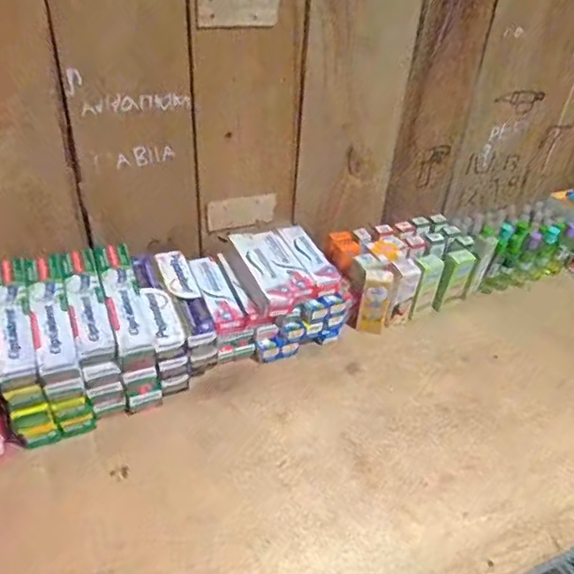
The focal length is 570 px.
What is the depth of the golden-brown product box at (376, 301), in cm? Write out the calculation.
Endpoints: (381, 269), (369, 333)
Actual span ≈ 11.0 cm
Apparent span = √((381 - 369)² + (333 - 269)²) = 65 px
Depth = focal length · actual span / apparent span = 570 · 11.0 / 65 = 96.5 cm
